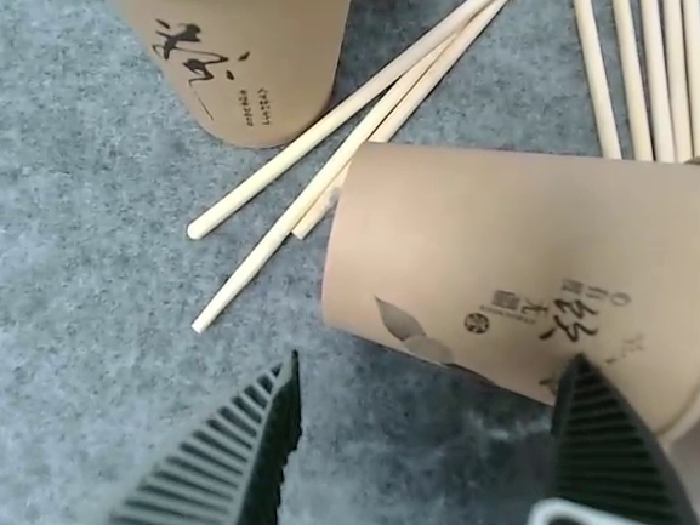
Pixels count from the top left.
Depth estimate for point column 523, row 107, please. Give it in millimeters.

190 mm

What's the additional depth of point column 46, row 101 compared with point column 686, row 199? Give it in millimeters.

65 mm

Tell me how far into the scene point column 579, row 394 sits, measured from the camera. Give it in millimeters.

100 mm

